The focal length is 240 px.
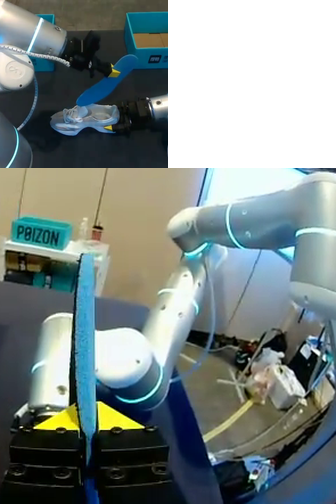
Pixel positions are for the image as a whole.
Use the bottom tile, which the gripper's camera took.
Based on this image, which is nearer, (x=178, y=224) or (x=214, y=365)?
(x=178, y=224)

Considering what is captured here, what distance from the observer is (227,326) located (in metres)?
2.64

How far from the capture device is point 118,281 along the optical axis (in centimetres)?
213.8

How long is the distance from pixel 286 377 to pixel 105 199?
2.30 metres

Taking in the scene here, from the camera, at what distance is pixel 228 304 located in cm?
248.0

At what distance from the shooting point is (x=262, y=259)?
225.6 cm

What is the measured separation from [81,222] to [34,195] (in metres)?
0.52

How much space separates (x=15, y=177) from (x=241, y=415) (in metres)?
2.88

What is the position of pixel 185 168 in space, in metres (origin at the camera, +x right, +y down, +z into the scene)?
(0.244, -1.328, 1.636)

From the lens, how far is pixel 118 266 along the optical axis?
2.06 meters

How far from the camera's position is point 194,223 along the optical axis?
51.0 centimetres

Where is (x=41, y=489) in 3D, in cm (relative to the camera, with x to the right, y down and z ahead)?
(-3.5, 5.1, 5.8)

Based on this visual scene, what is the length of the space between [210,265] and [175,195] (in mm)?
1535

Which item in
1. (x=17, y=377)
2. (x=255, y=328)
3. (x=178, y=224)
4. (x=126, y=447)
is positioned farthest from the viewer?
(x=255, y=328)

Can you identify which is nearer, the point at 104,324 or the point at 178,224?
the point at 178,224

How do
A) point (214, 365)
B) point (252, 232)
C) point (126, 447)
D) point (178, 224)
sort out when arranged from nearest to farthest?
point (126, 447) < point (252, 232) < point (178, 224) < point (214, 365)

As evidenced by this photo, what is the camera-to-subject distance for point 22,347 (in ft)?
1.76

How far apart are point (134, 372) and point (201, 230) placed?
347mm

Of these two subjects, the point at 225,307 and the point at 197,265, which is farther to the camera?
the point at 225,307

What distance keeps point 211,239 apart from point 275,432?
1.87m

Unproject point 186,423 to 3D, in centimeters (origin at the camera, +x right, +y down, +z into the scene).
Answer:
(5.4, 20.9, 55.8)

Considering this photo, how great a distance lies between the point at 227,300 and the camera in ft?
8.05

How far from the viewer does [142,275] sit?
83.78 inches
